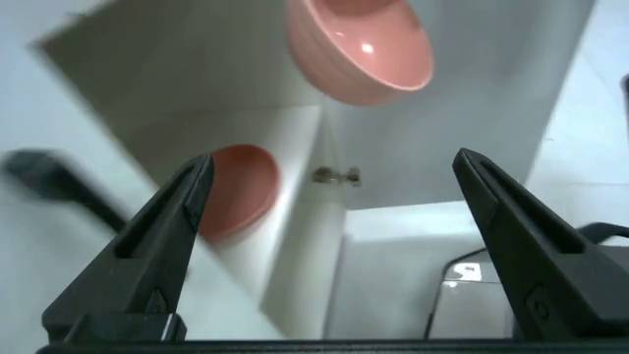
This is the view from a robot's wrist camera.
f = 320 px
(1) Measure the surface at (332, 158) to the red plate located at (236, 187), straight line. Give it in cm. Number only.
Solution: 25.5
(2) what depth is the red plate located at (236, 187) at
Give it in cm. Number only.
Solution: 44.1
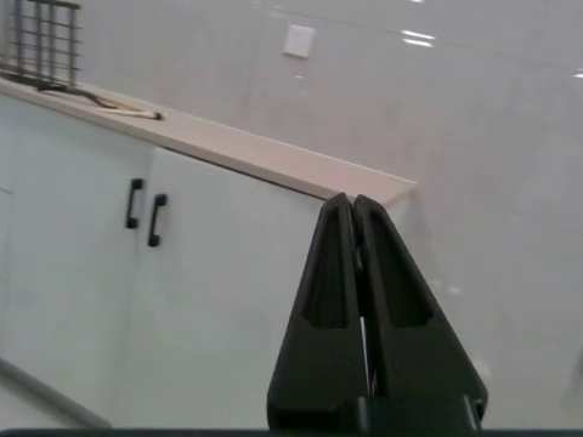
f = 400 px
(3) Measure the surface at (554, 344) to the surface at (115, 115), straight line. Give it in cm. Number only.
Solution: 123.5
(4) what depth is the surface at (126, 46) at
Give it in cm. Number only.
Solution: 154.4
